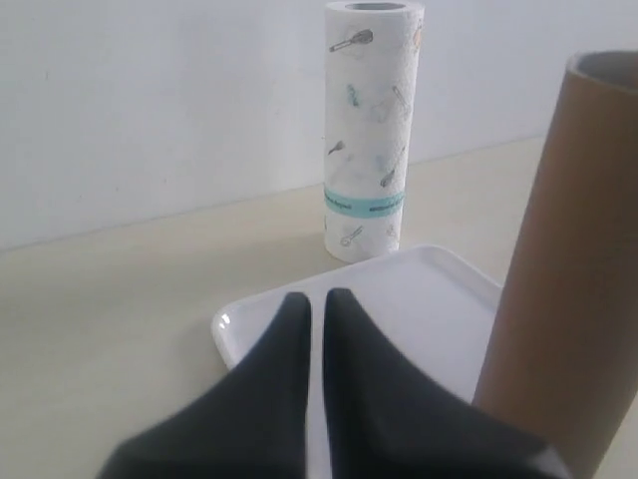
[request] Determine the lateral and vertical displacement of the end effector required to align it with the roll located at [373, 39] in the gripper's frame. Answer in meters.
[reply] right by 0.044 m; up by 0.066 m
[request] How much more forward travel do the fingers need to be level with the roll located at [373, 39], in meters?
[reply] 0.320 m
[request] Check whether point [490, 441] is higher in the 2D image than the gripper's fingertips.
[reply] no
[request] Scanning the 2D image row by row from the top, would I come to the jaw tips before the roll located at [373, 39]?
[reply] no
